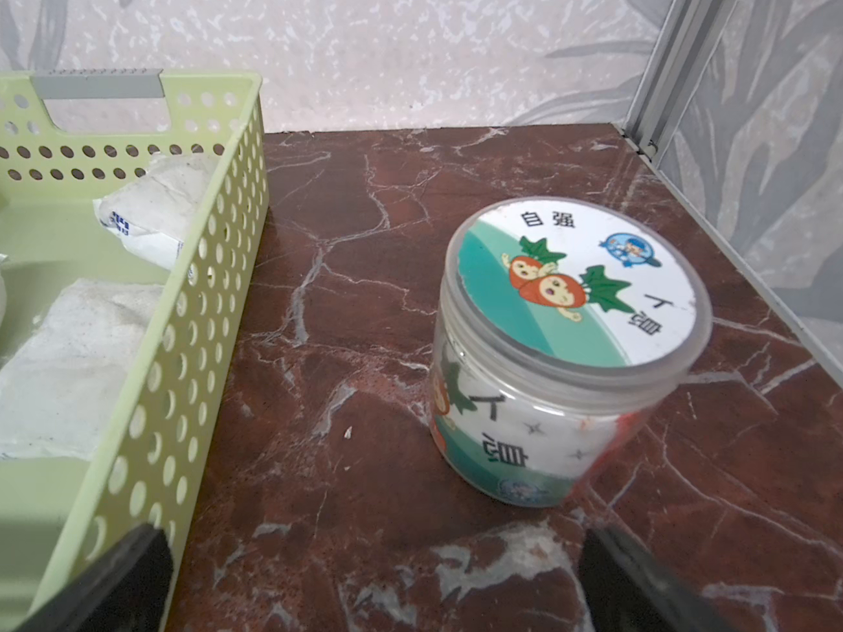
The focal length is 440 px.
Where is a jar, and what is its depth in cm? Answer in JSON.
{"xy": [575, 308], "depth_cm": 13.7}
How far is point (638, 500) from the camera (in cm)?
18.3
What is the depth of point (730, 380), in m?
0.22
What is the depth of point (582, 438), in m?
0.14
